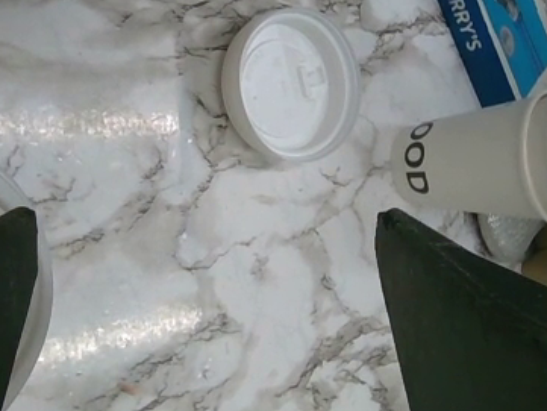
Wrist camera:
The picture puts pixel <435, 155> at a depth of 16.8 inches.
The scene depth at pixel <53, 202> is 11.2 inches.
Pixel <375, 132> is more remote from the camera than pixel <278, 167> by 2.6 inches.
